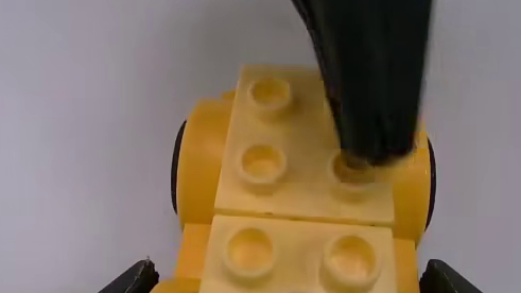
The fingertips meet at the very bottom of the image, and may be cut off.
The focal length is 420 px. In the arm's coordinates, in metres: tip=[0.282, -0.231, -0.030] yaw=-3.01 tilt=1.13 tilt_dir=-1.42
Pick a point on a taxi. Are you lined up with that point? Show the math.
Taxi: at (294, 248)
Where the gripper would land, going straight down: (283, 286)
Offset right in the picture ~ 0.003 m
Offset up in the picture ~ -0.004 m
Picture right, in the arm's axes = (cos(yaw), sin(yaw)) = (cos(-3.01), sin(-3.01)) = (-0.991, -0.131)
Picture up, in the arm's axes = (-sin(yaw), cos(yaw)) = (0.131, -0.991)
Move = offset right * picture right + offset up * picture up = 0.003 * (-0.991, -0.131) + (-0.004) * (0.131, -0.991) = (-0.003, 0.004) m
Goal = tip + move = (0.282, -0.231) + (-0.003, 0.004) = (0.279, -0.227) m
Length of the move = sqrt((-0.003)**2 + 0.004**2) = 0.005 m
Lined up (within 0.02 m)? 0.005 < 0.02, so yes
